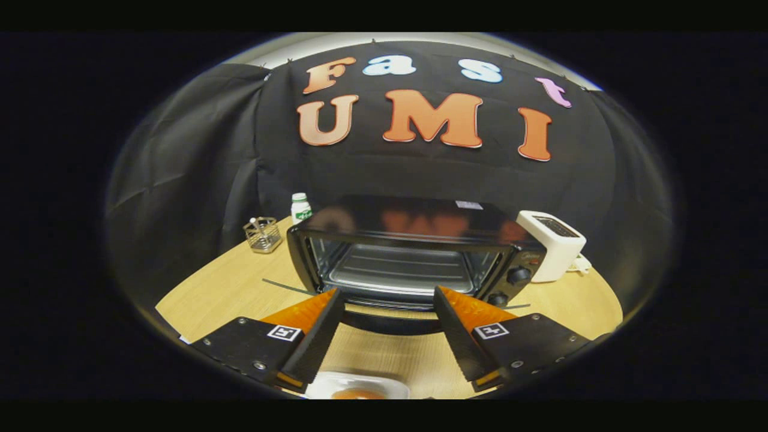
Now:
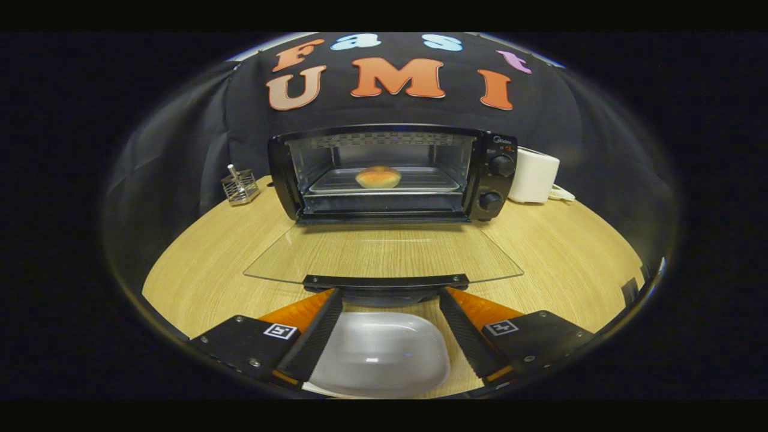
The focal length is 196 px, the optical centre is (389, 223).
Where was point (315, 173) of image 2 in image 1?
[336, 255]
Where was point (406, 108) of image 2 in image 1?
[439, 158]
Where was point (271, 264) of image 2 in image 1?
hidden
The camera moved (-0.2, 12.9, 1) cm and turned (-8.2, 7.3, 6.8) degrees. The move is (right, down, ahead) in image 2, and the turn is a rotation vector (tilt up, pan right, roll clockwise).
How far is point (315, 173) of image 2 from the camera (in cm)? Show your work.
Same point in image 1: (336, 255)
Lens distortion: too large to triangulate
Depth by eye ≈ 34.4 cm
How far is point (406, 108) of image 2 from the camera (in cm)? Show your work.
Same point in image 1: (439, 158)
Lens distortion: too large to triangulate
Depth by eye ≈ 59.0 cm
